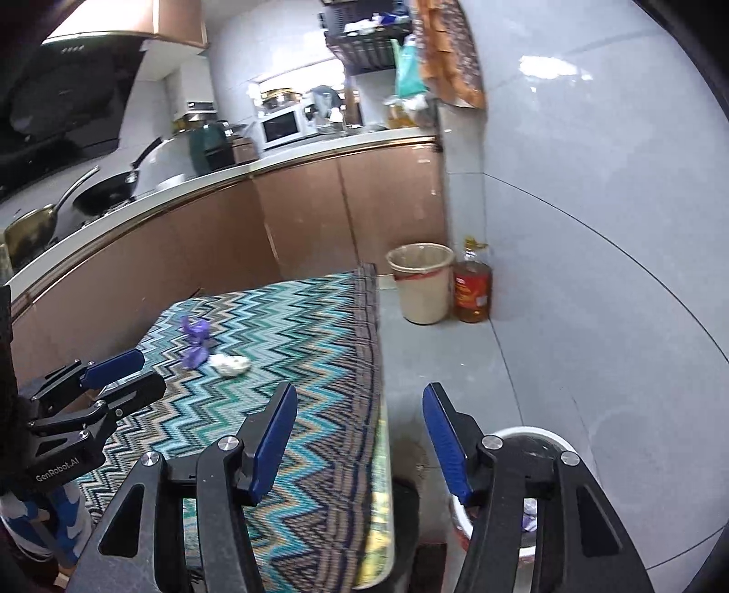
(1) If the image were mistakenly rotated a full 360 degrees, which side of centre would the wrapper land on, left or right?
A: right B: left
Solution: B: left
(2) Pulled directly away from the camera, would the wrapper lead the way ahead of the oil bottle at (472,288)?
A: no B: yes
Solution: A: no
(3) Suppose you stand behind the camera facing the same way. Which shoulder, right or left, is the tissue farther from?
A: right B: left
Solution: A: right
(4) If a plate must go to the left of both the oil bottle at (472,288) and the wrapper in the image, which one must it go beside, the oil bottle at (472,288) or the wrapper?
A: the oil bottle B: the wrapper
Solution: B: the wrapper
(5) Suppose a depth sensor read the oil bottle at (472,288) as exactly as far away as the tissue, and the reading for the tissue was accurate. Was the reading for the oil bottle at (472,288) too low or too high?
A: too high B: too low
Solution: B: too low
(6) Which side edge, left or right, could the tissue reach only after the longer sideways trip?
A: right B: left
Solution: A: right
